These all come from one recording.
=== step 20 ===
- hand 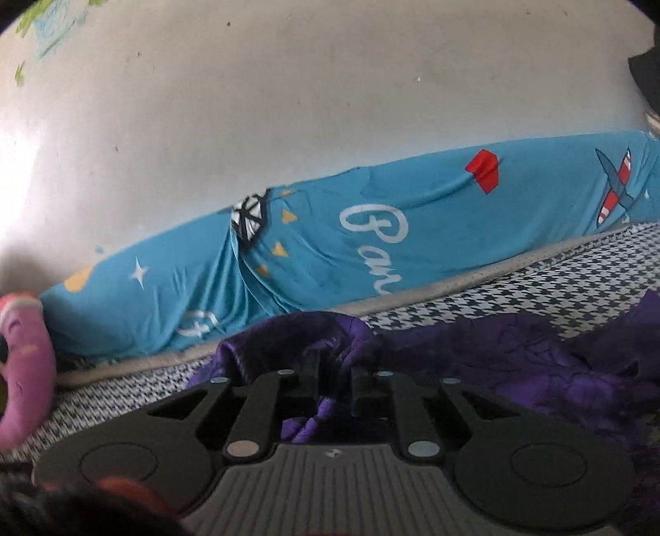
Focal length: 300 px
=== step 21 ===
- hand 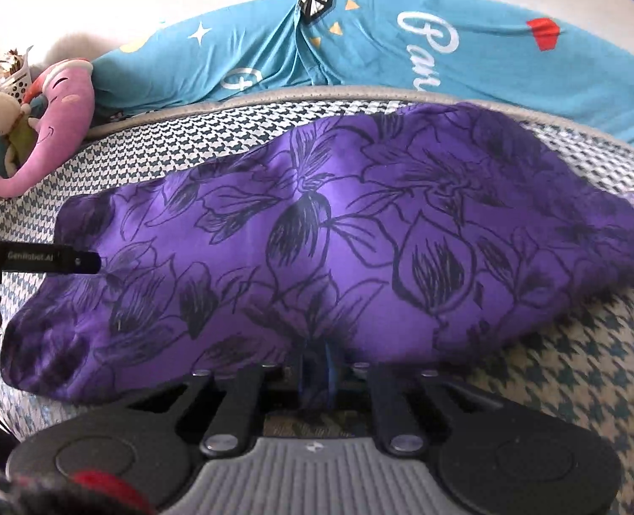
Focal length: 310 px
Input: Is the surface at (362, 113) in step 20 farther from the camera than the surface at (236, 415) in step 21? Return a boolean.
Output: True
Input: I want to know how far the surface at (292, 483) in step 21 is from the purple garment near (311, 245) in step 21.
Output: 6.2 in
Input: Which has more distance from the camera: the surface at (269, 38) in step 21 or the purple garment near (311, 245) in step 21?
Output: The surface at (269, 38) in step 21
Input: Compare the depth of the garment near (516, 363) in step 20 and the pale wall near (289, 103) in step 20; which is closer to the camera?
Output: The garment
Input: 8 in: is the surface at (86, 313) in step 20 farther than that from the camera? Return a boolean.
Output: True
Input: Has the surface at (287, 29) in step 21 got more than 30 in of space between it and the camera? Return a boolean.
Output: False
